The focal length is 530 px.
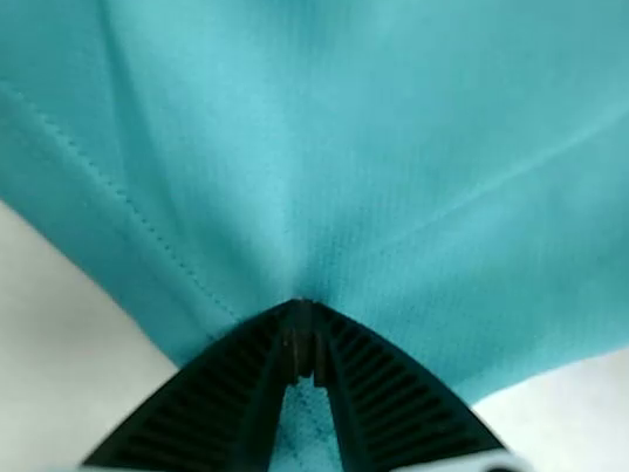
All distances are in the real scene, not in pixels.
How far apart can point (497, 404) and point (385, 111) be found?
84mm

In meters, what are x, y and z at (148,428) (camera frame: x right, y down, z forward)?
(-0.026, 0.030, 0.085)

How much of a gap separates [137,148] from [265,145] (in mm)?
28

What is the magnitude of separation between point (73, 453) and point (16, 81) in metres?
0.10

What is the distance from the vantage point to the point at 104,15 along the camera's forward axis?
10.9cm

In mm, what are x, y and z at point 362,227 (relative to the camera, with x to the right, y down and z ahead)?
(12, -2, 129)

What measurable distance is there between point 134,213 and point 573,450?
0.13 meters

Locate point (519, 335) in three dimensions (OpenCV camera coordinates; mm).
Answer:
(54, 26, 139)

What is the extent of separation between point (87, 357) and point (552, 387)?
121 mm

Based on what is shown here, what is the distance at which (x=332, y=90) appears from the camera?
0.386ft

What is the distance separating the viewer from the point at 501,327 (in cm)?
13.9

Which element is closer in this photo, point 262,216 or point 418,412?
point 418,412

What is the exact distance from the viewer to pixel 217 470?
7.9 centimetres

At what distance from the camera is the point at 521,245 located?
13.6cm

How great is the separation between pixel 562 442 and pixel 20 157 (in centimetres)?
15.5

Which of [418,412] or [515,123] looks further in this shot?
[515,123]

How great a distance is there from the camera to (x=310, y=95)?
0.12 meters

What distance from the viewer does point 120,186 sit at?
0.12 m

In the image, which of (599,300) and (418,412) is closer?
(418,412)

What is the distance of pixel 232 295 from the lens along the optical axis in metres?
0.13

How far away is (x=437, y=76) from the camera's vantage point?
118mm
